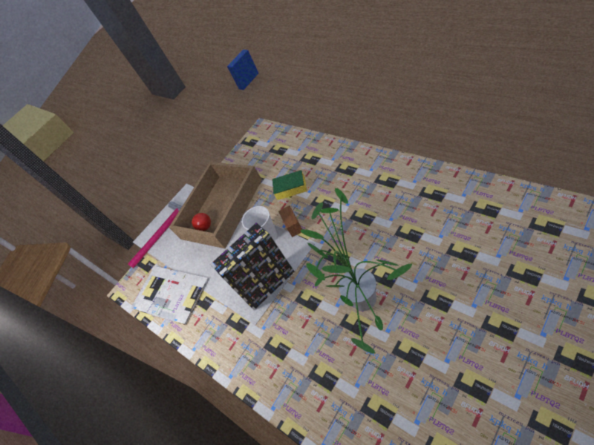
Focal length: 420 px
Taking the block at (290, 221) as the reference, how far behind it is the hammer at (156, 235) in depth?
0.21 meters
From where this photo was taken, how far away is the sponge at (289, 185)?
1.42 meters
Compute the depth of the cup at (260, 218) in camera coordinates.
1.35 meters
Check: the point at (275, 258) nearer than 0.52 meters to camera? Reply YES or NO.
NO
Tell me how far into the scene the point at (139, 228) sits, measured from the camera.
2.79 meters
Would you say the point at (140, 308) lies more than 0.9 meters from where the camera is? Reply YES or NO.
YES
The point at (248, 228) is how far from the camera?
1.32 meters
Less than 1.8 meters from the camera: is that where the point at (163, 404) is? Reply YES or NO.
YES
